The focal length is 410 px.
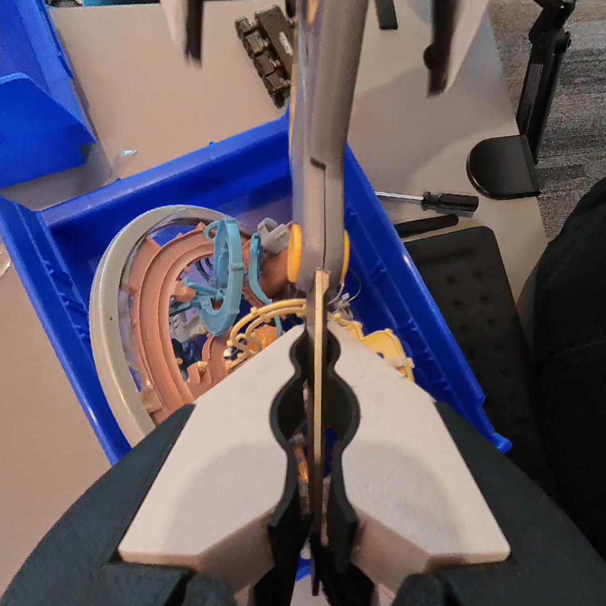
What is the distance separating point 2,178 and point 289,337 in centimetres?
34.7

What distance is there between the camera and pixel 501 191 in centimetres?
39.9

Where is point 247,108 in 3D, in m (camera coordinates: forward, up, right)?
(0.406, 0.172, -0.050)

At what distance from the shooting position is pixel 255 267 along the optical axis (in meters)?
0.234

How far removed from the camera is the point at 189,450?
0.261 ft

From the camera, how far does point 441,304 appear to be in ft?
1.134

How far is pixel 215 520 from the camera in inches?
2.52

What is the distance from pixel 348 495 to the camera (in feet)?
0.222

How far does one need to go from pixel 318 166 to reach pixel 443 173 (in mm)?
328

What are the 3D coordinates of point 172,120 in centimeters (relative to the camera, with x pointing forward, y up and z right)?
(39.6, 15.7, -11.4)

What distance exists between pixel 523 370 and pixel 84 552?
0.350 m

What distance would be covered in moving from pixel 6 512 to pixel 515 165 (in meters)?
0.527

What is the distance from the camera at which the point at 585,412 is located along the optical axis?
9.76 inches

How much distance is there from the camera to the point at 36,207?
0.363m

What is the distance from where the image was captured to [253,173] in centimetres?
36.5

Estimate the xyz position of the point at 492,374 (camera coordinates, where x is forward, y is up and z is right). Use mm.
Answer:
(328, -61, 160)
